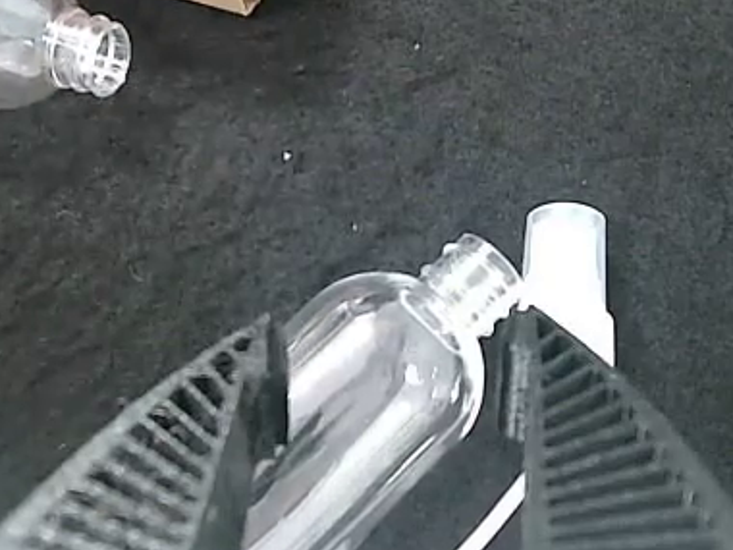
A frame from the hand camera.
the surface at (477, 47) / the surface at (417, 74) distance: 1.7 centimetres
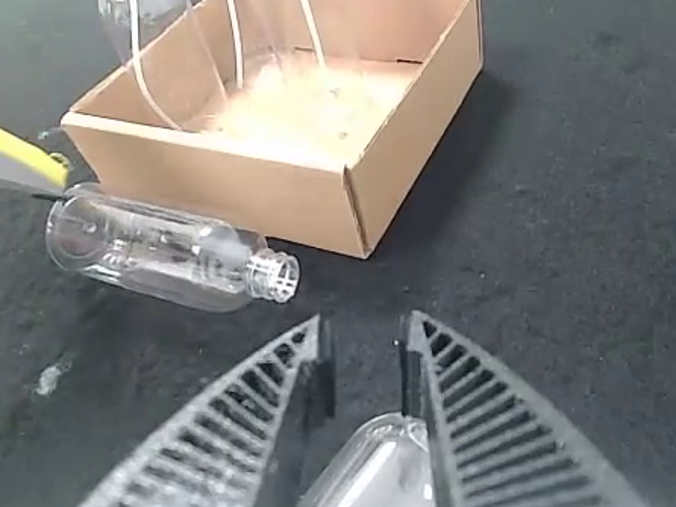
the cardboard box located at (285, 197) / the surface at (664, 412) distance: 15.7 centimetres
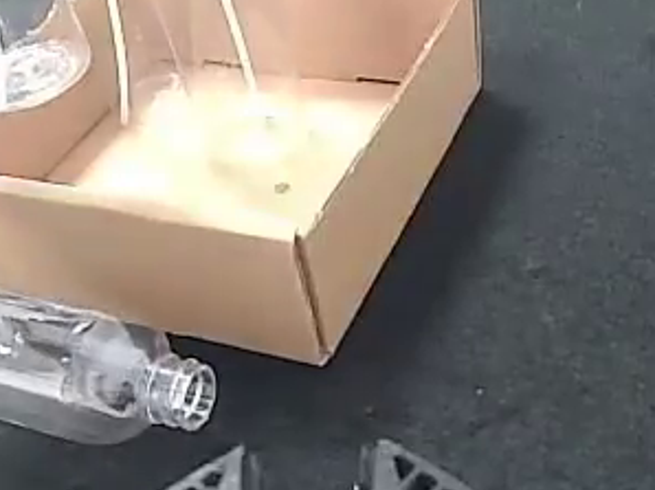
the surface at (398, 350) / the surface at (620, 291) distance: 6.6 centimetres
